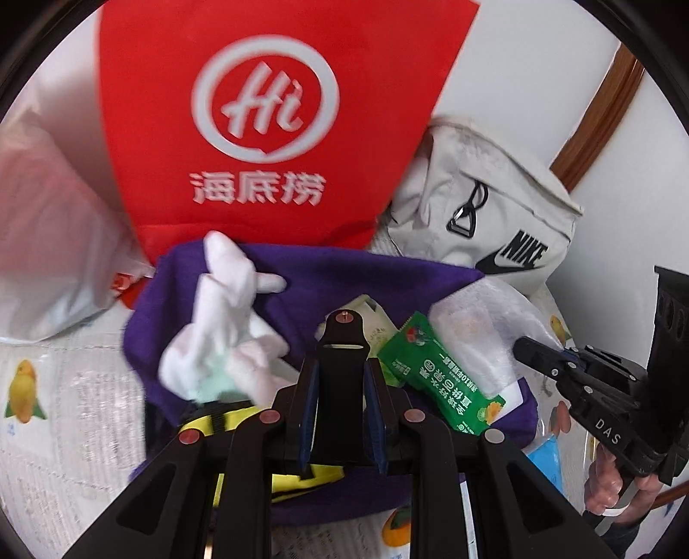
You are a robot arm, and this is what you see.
### Could you work out the distance between pixel (203, 198) and the green sachet @ (448, 379)?
238 millimetres

### What's the camera depth reading for the green sachet @ (448, 379)?
199 millimetres

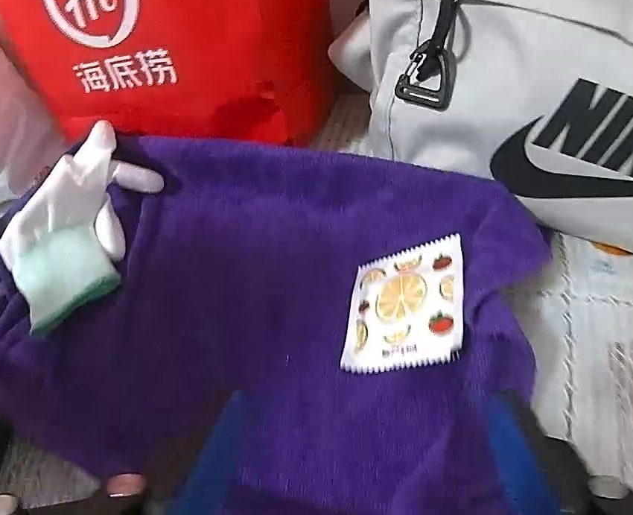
### Could you work out the distance between the grey Nike bag @ (596, 98) and the small fruit-print packet @ (406, 308)?
143 millimetres

### What's the camera depth reading for the mint cuff @ (68, 232)?
278 millimetres

